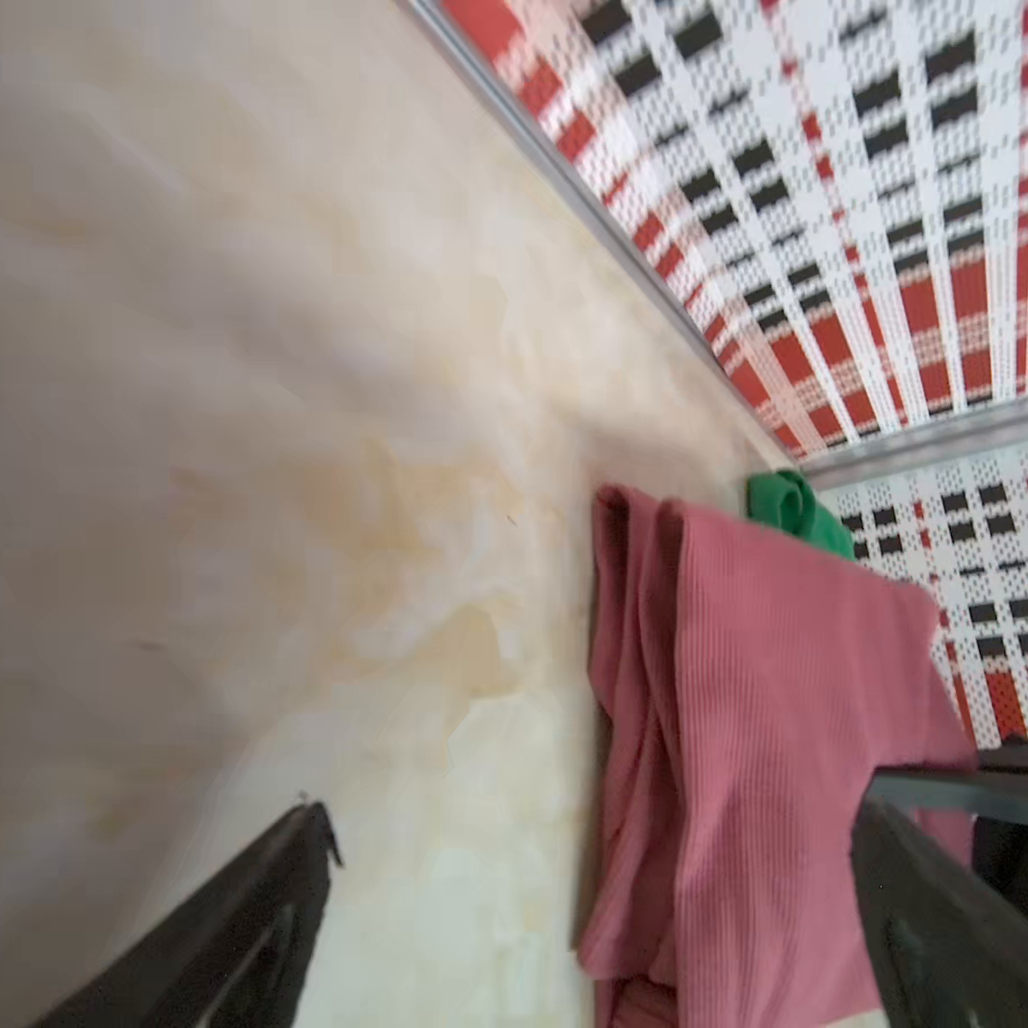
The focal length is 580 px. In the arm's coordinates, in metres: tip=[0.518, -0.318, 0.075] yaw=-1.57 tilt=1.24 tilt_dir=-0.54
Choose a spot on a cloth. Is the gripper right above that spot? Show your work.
Cloth: at (764, 679)
Going straight down, the gripper lands at: (360, 841)
Gap right in the picture ≈ 0.093 m
Gap up in the picture ≈ 0.040 m
Picture right, in the arm's axes = (cos(yaw), sin(yaw)) = (cos(-1.57), sin(-1.57)) = (0.001, -1.000)
Picture up, in the arm's axes = (-sin(yaw), cos(yaw)) = (1.000, 0.001)
Move = gap right * picture right + gap up * picture up = 0.093 * (0.001, -1.000) + 0.040 * (1.000, 0.001) = (0.040, -0.093) m
Target = tip + move = (0.518, -0.318) + (0.040, -0.093) = (0.558, -0.411) m
Length of the move = sqrt(0.040^2 + (-0.093)^2) = 0.101 m
Lined up (within 0.02 m)? 0.101 >= 0.02, so no
